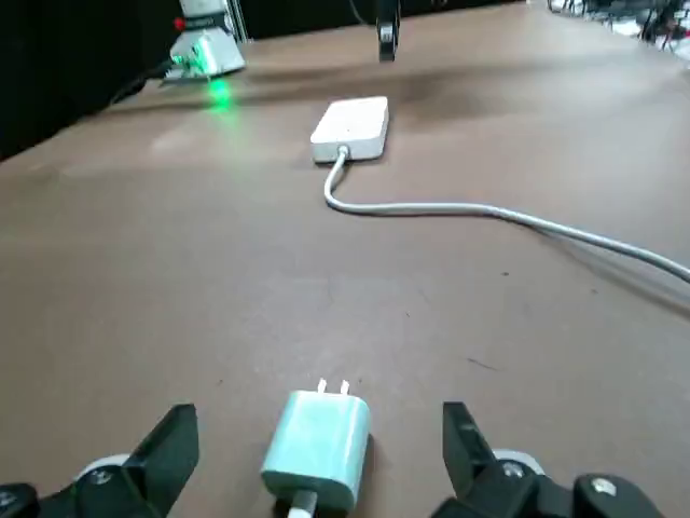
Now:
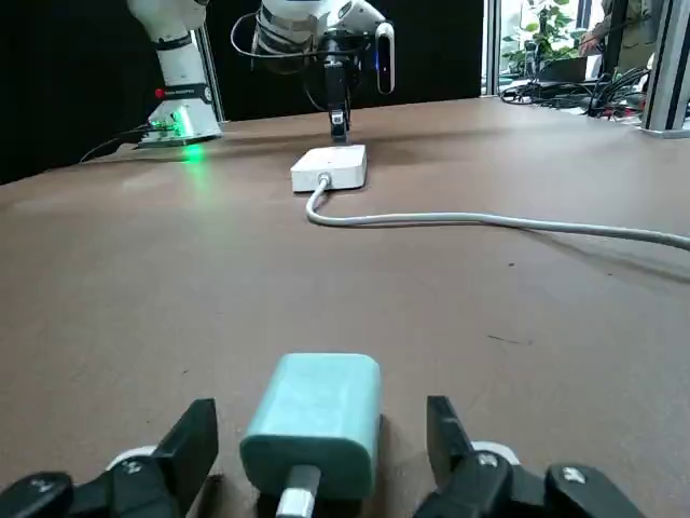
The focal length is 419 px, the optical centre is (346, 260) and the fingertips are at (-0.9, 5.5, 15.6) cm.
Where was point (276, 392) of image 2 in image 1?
[285, 432]
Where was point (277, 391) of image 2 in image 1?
[286, 431]
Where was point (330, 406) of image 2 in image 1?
[326, 448]
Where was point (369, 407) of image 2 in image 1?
[355, 449]
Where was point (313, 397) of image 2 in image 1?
[313, 439]
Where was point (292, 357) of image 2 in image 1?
[299, 396]
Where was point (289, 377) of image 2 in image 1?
[296, 417]
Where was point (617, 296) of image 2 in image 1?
[598, 320]
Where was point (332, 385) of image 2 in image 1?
[328, 429]
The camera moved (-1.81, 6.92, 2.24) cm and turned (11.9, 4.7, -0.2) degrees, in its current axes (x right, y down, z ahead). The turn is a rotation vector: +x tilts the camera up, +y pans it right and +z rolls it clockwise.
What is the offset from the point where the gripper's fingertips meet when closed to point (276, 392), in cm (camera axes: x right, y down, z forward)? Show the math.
In image 1: (285, 432)
Lens distortion: small
Without the rotation = (285, 432) rotated by (-11.9, -4.7, 0.2) degrees = (239, 549)
Shift in y = 549 - 392 = 157 px
Pixels from centre = 549 - 260 = 289 px
Depth = (focal length * move down - pixels from centre * move ahead) / shift = (419 * 6.92 - 289 * 2.24) / 157 = (2899.48 - 647.36) / 157 = 2252.12 / 157 = 14.3 cm
Right of the camera = (x - centre x) * depth / focal length = (276 - 346) * 14.3 / 419 = -2.4 cm
Down from the camera = (y - centre y) * depth / focal length = (392 - 260) * 14.3 / 419 = 4.5 cm
From the fingertips = (right, down, depth) - fingertips = (-2.4, 4.5, 14.3) - (-0.9, 5.5, 15.6) = (-1.5, -1.0, -1.3) cm
Would closing now pinch that exact spot? maybe
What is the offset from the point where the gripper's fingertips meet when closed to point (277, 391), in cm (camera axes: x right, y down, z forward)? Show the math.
In image 1: (286, 431)
Lens distortion: small
Without the rotation = (286, 431) rotated by (-11.9, -4.7, 0.2) degrees = (240, 548)
Shift in y = 548 - 391 = 157 px
Pixels from centre = 548 - 260 = 288 px
Depth = (focal length * move down - pixels from centre * move ahead) / shift = (419 * 6.92 - 288 * 2.24) / 157 = (2899.48 - 645.12) / 157 = 2254.36 / 157 = 14.4 cm
Right of the camera = (x - centre x) * depth / focal length = (277 - 346) * 14.4 / 419 = -2.4 cm
Down from the camera = (y - centre y) * depth / focal length = (391 - 260) * 14.4 / 419 = 4.5 cm
From the fingertips = (right, down, depth) - fingertips = (-2.4, 4.5, 14.4) - (-0.9, 5.5, 15.6) = (-1.5, -1.0, -1.2) cm
Would closing now pinch that exact spot? maybe
